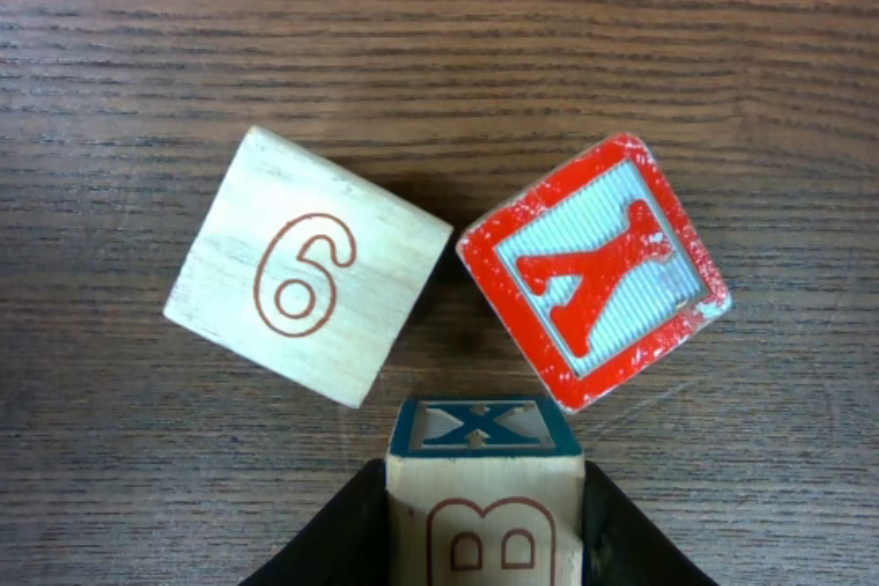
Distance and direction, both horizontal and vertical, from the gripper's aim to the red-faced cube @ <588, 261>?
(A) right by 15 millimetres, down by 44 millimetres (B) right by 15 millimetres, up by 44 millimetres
B
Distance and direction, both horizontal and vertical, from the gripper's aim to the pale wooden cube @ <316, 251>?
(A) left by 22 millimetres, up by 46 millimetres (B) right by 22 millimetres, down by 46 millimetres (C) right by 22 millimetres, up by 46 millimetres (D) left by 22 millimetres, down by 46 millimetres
A
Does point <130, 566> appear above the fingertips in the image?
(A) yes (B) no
B
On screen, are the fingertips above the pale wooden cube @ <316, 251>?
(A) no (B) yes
A
